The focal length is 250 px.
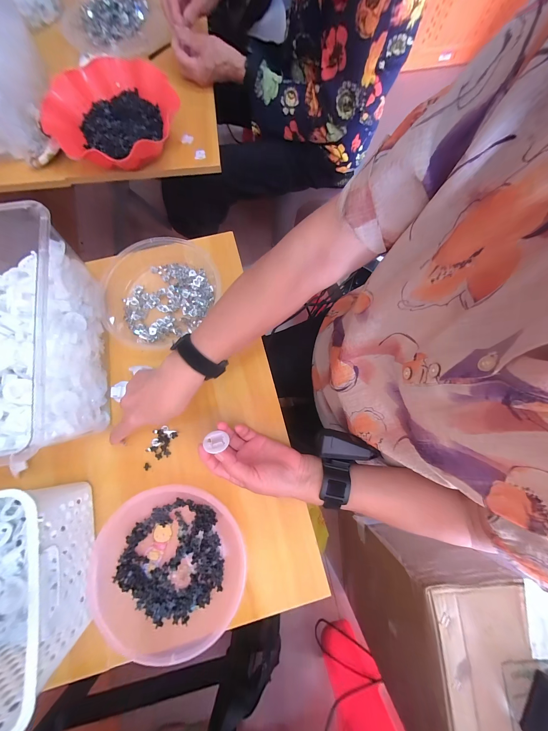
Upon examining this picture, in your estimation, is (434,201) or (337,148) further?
(337,148)

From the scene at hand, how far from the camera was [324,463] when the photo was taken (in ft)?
1.065

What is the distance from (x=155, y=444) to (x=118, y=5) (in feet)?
3.090

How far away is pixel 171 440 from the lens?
37.2cm

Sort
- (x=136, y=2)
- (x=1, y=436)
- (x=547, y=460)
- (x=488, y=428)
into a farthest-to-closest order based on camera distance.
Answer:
(x=136, y=2), (x=1, y=436), (x=488, y=428), (x=547, y=460)

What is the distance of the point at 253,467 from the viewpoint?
0.310m

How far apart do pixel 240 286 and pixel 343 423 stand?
0.253 meters

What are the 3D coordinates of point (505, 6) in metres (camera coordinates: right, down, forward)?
(1.073, -1.661, 1.135)

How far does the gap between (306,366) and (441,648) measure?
0.470m

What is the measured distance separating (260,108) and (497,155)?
60.5 centimetres

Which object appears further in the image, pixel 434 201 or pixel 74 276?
pixel 74 276

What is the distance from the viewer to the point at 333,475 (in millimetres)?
314

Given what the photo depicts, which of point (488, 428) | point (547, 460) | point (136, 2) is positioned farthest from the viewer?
point (136, 2)

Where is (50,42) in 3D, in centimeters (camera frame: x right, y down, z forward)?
(-50.9, -73.4, 55.7)

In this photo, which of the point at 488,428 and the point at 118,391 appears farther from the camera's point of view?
the point at 118,391

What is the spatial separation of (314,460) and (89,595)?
1.070 feet

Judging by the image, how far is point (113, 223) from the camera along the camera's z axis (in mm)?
866

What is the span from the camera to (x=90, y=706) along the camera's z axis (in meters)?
0.463

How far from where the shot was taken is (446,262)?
18.6 centimetres

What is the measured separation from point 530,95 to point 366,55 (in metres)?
0.504

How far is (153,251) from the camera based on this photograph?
43.8 centimetres

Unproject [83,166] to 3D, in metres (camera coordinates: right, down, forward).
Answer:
(-0.363, -0.378, 0.466)

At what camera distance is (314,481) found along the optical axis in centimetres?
31.2
